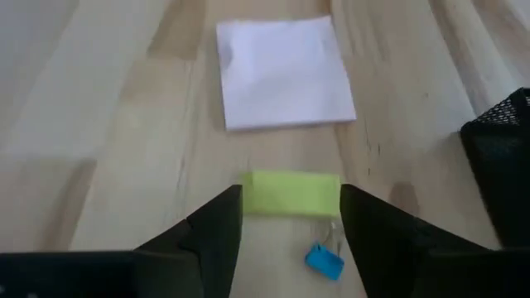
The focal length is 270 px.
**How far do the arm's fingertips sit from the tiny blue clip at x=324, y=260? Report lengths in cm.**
3.3cm

